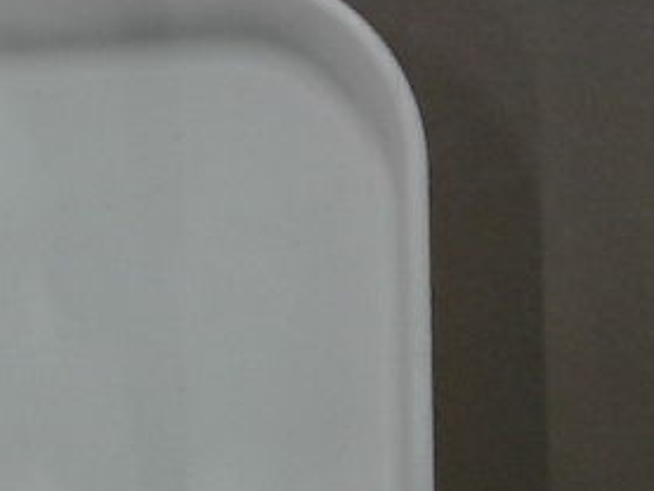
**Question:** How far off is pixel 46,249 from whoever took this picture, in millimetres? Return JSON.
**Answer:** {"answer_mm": 194}

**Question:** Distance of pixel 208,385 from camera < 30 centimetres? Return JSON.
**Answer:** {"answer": true}

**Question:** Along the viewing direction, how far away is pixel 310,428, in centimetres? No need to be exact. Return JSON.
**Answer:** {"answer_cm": 18}

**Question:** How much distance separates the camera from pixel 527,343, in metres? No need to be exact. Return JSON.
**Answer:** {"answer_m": 0.18}

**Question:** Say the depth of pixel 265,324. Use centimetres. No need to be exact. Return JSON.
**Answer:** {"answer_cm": 19}

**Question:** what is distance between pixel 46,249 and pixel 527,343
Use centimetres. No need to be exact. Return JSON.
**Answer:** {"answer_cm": 8}

